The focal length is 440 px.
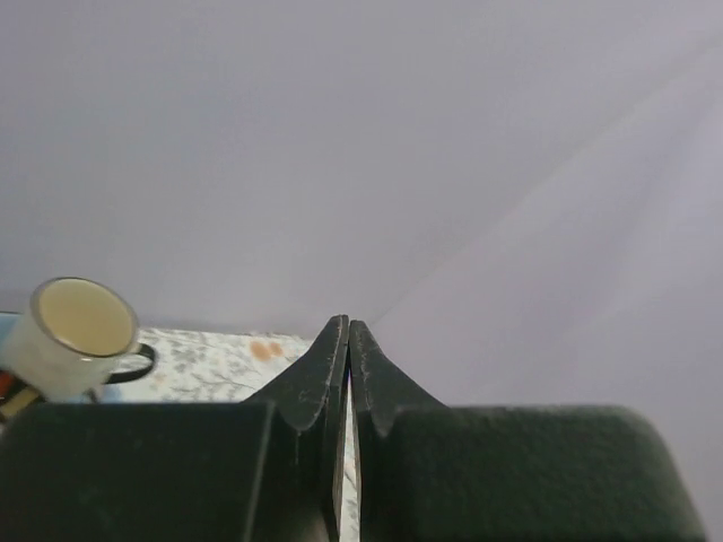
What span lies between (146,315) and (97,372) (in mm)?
178

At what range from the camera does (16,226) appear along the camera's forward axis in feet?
1.24

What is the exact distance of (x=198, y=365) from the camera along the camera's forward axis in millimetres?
574

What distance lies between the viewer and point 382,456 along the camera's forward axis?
46 mm

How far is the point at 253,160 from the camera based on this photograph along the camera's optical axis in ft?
1.48

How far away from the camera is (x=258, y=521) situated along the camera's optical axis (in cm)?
3.2

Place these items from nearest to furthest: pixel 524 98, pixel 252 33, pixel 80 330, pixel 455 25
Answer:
pixel 252 33
pixel 80 330
pixel 455 25
pixel 524 98

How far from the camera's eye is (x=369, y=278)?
776 mm

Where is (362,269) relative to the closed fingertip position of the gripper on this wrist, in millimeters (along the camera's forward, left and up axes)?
(587, -17, 28)

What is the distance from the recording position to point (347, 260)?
69.3 centimetres

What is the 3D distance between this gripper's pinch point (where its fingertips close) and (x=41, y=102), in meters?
0.31

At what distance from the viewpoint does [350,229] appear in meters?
0.64

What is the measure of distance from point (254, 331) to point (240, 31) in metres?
0.47

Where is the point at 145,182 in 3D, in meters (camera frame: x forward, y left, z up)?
(0.408, 0.192, 0.086)

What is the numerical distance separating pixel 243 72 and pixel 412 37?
0.574 feet

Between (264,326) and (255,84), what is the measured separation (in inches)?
16.81

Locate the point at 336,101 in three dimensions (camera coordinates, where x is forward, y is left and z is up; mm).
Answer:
(444, 17, 175)

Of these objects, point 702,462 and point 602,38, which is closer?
point 602,38

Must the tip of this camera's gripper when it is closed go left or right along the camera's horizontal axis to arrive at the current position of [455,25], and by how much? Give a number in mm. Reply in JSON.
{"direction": "right", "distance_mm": 106}

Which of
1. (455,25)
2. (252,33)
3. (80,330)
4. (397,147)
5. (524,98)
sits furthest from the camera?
(524,98)

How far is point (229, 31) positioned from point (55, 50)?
0.12 m

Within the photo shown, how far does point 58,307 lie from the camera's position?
383 mm

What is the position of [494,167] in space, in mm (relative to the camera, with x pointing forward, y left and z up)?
(696, -223, 169)

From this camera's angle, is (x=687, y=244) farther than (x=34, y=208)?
Yes

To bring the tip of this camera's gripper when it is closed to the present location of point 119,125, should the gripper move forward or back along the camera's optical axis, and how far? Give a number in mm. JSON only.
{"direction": "forward", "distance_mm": 206}

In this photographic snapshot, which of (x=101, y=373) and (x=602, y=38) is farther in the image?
(x=602, y=38)

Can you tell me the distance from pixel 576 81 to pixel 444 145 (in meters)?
0.23
